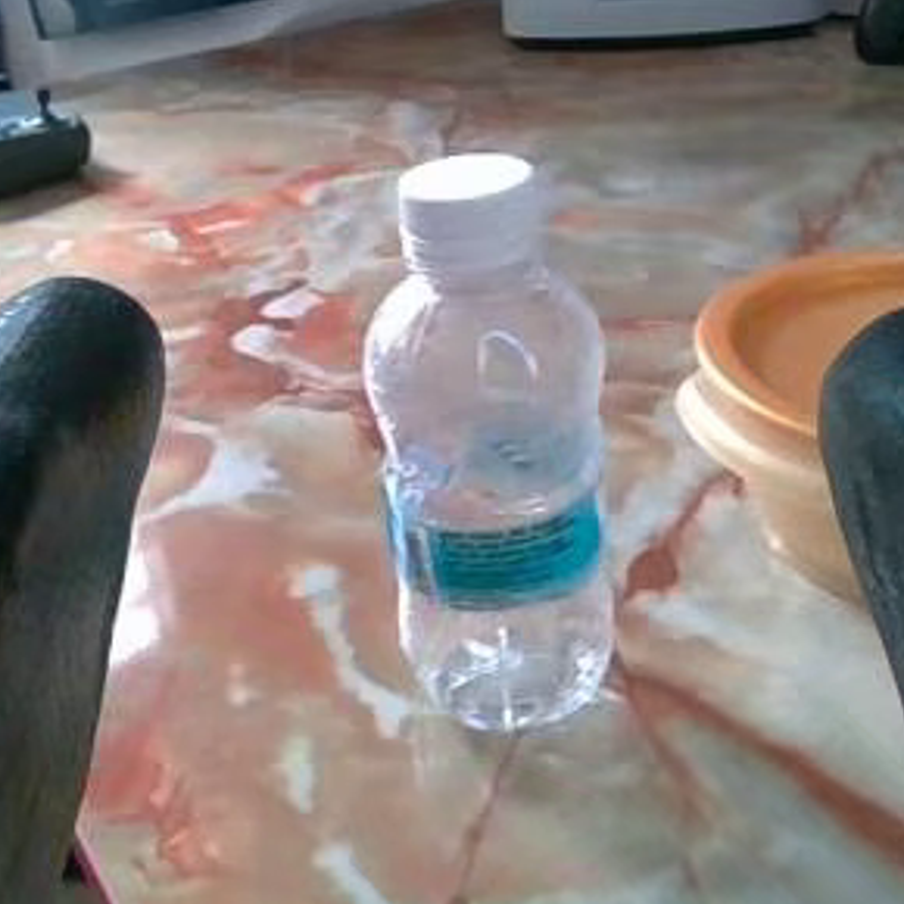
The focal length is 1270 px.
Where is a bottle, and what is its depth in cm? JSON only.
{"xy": [484, 450], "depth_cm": 27.2}
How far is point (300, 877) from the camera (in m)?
0.277
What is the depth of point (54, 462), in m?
0.078
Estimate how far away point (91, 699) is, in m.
0.090
